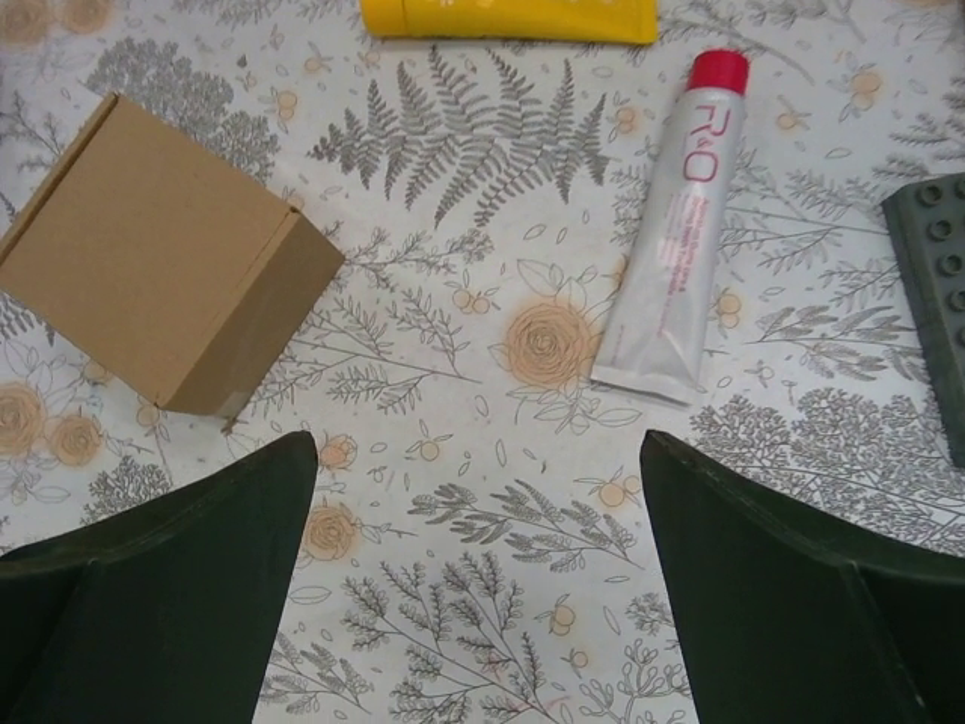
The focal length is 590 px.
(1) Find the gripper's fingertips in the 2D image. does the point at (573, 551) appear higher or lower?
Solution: Lower.
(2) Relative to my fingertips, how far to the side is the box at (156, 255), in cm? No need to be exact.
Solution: Left by 14 cm.
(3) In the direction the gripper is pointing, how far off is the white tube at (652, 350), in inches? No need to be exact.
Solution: About 4 in.
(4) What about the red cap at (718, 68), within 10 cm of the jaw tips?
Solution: Nope.
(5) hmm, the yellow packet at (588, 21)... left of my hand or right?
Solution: Right.
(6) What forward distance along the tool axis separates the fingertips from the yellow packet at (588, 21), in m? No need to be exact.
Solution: About 0.24 m.
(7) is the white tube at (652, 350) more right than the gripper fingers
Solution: Yep.
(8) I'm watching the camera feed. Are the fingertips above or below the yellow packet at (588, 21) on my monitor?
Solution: Below.
